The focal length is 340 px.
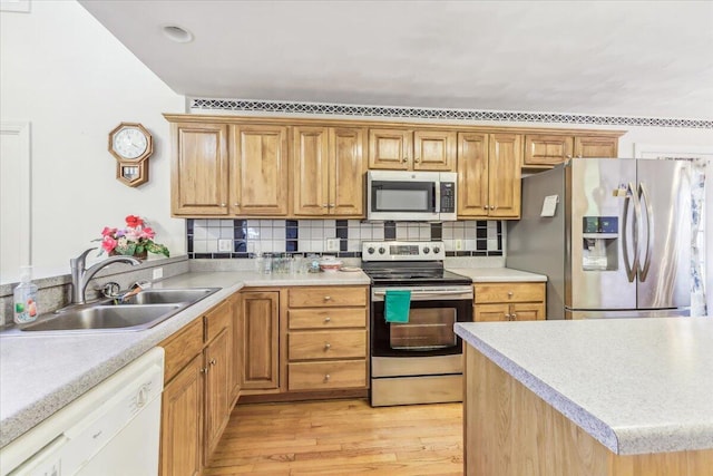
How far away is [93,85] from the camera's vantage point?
8.95 feet

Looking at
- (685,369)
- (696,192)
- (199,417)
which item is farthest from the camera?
(696,192)

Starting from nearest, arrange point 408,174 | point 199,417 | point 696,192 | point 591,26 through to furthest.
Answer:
point 199,417
point 591,26
point 408,174
point 696,192

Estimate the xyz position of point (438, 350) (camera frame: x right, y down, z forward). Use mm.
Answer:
(585, 804, 2451)

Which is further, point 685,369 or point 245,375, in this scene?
point 245,375

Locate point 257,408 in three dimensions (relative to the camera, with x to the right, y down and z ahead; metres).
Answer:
(-0.68, 1.18, 2.38)

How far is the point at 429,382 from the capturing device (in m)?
2.43

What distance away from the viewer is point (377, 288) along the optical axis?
240cm

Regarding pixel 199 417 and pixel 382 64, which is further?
pixel 382 64

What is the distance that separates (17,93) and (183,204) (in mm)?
1618

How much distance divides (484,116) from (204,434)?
320 centimetres

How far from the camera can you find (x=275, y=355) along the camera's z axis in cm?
235

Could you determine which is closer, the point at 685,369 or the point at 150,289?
the point at 685,369

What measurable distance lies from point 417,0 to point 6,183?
3258mm

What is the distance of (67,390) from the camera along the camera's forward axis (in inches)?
28.1

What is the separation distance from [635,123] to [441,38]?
99.5 inches

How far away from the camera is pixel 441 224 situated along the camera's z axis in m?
3.13

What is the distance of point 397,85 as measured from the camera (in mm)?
2643

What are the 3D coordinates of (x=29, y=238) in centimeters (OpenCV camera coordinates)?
(-254, 0, 267)

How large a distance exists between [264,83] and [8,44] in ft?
6.74

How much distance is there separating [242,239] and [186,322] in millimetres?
1625

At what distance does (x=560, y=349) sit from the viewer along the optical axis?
90 cm

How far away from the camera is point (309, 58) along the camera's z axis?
7.32 ft
